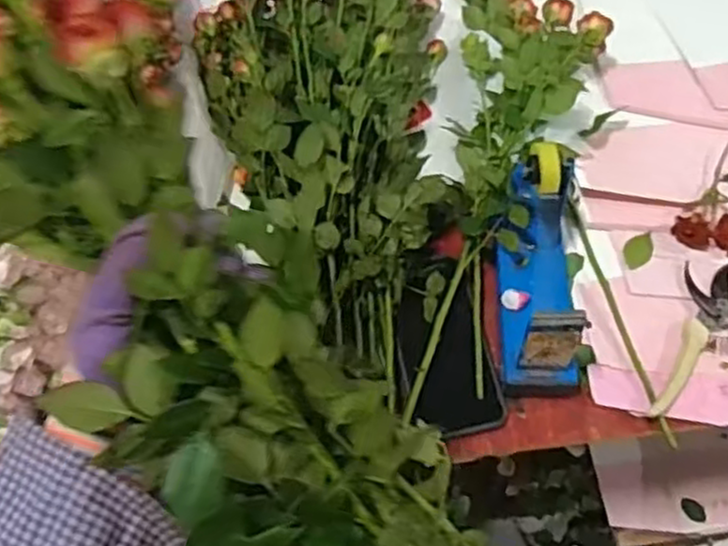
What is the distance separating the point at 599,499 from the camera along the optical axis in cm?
104.7

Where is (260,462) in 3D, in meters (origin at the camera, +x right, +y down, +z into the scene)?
(-0.046, 0.083, 0.328)

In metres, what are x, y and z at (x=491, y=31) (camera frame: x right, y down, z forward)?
(0.135, -0.257, 0.786)

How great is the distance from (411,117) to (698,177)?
0.286 m

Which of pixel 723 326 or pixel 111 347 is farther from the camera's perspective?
pixel 723 326

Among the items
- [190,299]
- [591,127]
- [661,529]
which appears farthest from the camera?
[661,529]

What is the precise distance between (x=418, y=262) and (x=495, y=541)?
797 mm

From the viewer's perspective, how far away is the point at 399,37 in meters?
0.742

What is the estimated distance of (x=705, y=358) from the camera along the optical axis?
63.5 cm

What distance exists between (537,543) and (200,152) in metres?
0.959

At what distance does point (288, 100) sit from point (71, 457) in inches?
17.46

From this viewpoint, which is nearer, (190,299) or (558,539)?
(190,299)

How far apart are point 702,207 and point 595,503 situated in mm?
534

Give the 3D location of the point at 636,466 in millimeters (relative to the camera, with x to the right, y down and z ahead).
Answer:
(379, 269, 1022)

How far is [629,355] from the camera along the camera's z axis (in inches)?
25.01

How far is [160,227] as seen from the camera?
31.7cm

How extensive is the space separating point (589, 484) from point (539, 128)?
577 millimetres

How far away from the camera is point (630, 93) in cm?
75.2

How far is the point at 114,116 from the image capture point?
13.36 inches

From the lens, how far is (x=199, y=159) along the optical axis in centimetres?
68.0

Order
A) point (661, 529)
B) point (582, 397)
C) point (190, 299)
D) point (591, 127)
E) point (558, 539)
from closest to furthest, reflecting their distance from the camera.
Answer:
point (190, 299), point (582, 397), point (591, 127), point (661, 529), point (558, 539)

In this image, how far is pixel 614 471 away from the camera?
102.1cm

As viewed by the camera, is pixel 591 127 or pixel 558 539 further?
pixel 558 539
